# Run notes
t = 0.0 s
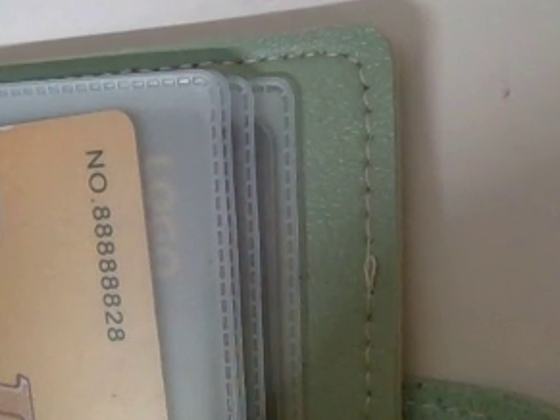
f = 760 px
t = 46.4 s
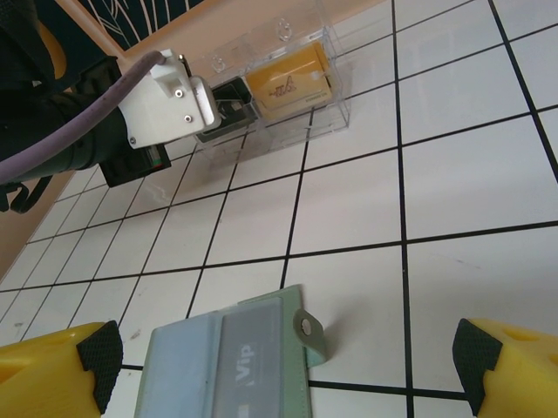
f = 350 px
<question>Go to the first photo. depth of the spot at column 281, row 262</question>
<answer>9.1 centimeters</answer>
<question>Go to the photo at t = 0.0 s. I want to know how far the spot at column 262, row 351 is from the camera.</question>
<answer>9.2 centimeters</answer>
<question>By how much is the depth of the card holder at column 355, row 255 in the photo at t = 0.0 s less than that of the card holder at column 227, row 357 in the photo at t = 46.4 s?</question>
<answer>17.7 centimeters</answer>
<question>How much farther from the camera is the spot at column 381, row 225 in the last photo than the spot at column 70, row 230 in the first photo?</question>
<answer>17.4 centimeters</answer>
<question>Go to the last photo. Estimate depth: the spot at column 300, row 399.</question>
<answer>22.0 centimeters</answer>
